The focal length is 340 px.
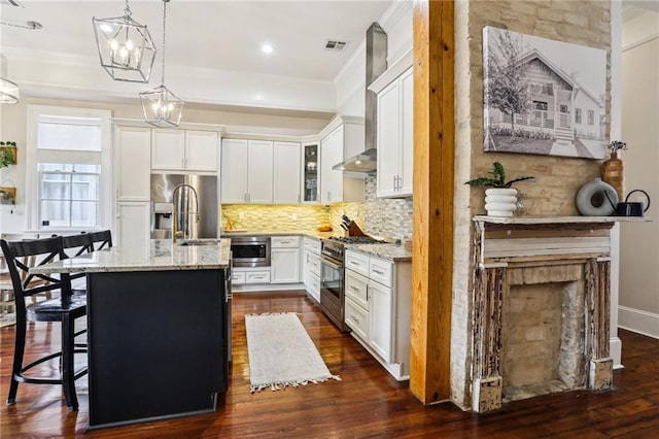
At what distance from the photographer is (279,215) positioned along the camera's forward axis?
6250mm

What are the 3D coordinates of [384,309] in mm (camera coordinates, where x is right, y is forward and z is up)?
(442, 2742, -722)

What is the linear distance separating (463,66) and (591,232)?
1547mm

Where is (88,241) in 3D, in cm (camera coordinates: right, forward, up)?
(-205, 291, -19)

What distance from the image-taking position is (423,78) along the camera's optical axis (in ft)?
7.73

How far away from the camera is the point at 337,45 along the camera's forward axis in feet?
15.3

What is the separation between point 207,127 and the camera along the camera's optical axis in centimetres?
543

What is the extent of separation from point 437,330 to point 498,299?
0.46 metres

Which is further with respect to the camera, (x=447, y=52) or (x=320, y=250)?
(x=320, y=250)

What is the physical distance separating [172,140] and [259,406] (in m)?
4.44

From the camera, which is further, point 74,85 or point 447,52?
point 74,85

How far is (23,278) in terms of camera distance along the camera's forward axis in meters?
3.76

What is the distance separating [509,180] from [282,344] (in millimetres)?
2427

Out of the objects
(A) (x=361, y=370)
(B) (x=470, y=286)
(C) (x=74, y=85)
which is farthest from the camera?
(C) (x=74, y=85)

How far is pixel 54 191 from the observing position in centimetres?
534

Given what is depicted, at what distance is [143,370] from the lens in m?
2.08

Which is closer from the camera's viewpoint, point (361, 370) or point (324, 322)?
point (361, 370)

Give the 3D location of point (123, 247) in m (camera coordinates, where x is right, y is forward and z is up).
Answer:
(-1.73, 2.87, -0.24)

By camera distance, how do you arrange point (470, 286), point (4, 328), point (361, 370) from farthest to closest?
point (4, 328)
point (361, 370)
point (470, 286)

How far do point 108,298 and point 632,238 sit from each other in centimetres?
508

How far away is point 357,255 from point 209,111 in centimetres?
413

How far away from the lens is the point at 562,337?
102 inches

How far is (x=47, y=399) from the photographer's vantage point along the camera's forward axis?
2295 millimetres
